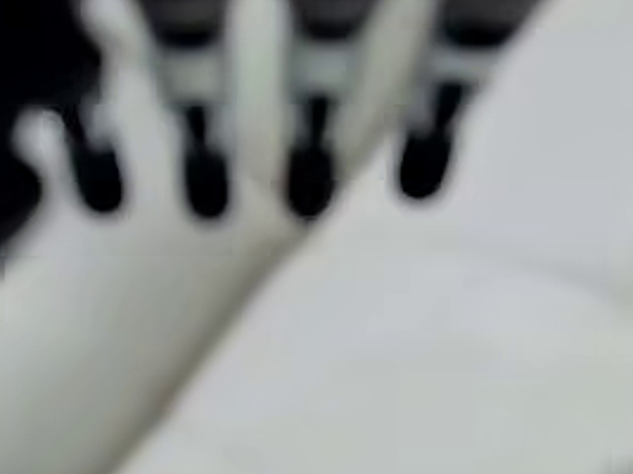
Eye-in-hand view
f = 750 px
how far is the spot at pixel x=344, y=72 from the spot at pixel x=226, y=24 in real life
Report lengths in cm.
2.1 cm
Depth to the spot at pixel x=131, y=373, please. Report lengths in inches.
22.4 in
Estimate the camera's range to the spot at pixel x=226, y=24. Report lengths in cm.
12.8 cm
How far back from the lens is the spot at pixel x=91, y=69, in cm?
5.5 cm
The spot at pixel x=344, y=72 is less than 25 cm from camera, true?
Yes
